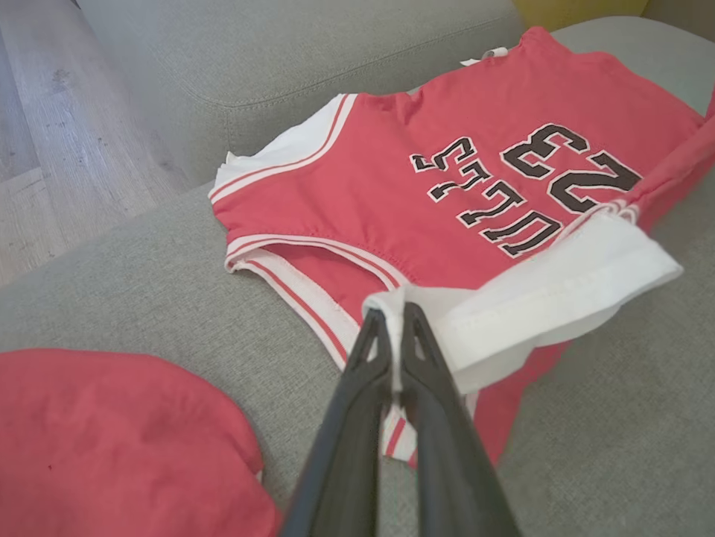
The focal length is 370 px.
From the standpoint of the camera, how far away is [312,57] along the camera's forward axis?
1.490ft

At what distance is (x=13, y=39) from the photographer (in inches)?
49.77

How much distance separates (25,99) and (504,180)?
1.347m

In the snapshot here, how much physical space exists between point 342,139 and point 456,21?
1.179 feet

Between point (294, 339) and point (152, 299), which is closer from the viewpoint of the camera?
point (294, 339)

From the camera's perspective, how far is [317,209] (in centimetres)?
26.3

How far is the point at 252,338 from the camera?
0.213m

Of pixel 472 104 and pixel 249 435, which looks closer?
pixel 249 435

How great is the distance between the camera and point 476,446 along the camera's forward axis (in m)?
0.060

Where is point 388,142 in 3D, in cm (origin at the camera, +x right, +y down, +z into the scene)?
(2.5, -10.0, 29.2)

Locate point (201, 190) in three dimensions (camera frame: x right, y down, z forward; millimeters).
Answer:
(-126, -63, 312)

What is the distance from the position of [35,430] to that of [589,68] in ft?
1.698

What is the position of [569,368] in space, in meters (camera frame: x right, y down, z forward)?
(0.118, 0.055, 0.189)

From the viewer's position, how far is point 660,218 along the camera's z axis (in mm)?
240

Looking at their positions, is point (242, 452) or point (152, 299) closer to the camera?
point (242, 452)

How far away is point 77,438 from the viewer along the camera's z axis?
0.554ft

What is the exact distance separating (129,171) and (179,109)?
1.625 ft

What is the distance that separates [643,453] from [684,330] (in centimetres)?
8.4

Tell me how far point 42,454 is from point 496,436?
0.691ft

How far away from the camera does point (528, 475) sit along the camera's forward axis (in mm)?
163

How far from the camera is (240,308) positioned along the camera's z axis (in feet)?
0.741

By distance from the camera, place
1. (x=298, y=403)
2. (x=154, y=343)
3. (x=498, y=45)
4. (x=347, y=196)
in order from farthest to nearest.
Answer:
(x=498, y=45) > (x=347, y=196) > (x=154, y=343) > (x=298, y=403)

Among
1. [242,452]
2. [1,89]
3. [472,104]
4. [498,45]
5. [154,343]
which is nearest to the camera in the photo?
[242,452]
